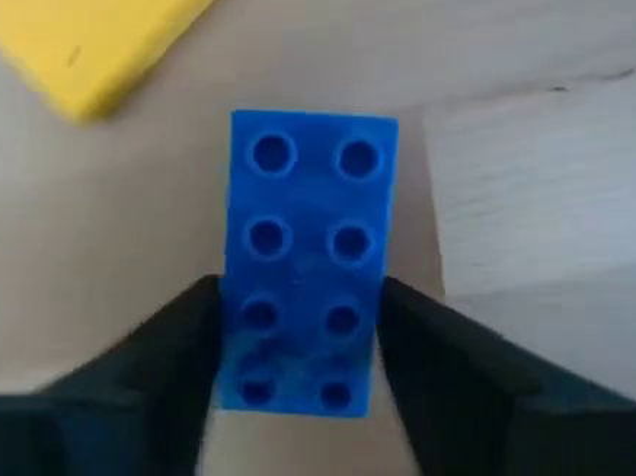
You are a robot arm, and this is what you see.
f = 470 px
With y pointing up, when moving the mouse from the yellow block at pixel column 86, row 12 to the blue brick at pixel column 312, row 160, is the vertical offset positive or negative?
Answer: negative
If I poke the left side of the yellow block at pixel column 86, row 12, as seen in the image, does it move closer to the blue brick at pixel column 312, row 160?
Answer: yes
